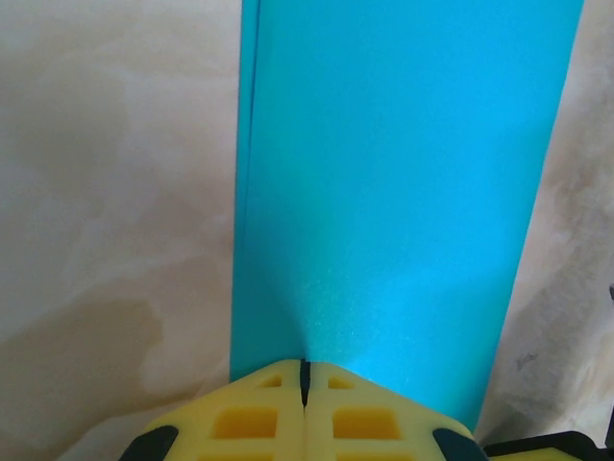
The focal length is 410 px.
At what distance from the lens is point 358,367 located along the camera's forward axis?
0.105 metres

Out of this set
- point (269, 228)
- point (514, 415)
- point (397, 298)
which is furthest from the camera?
point (514, 415)

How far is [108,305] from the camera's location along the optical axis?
0.218ft

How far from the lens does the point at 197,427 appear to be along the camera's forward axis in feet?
0.206

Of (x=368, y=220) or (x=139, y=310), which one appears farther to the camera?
(x=368, y=220)

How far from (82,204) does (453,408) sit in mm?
132

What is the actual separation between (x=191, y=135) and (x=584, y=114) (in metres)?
0.130

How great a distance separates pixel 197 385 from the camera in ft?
0.263

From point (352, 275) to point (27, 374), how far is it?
0.064m

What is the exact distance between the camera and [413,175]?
97 millimetres

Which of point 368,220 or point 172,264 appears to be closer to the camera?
point 172,264

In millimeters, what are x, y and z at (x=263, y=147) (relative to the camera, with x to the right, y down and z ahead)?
(-8, -15, 74)

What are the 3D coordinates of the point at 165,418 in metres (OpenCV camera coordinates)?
(-0.023, 0.030, 0.065)

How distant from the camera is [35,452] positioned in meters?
0.067

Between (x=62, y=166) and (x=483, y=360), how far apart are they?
0.138 metres

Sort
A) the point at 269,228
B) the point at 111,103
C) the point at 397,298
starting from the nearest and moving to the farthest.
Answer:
the point at 111,103, the point at 269,228, the point at 397,298

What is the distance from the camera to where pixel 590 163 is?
0.146 metres

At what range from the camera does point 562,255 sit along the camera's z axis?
0.154 metres

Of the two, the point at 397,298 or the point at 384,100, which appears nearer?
the point at 384,100

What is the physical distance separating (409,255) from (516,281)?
0.059 m

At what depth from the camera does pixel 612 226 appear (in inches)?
6.79

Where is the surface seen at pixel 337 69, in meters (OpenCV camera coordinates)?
(0.006, -0.031, 0.078)

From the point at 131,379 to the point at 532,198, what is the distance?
0.404ft
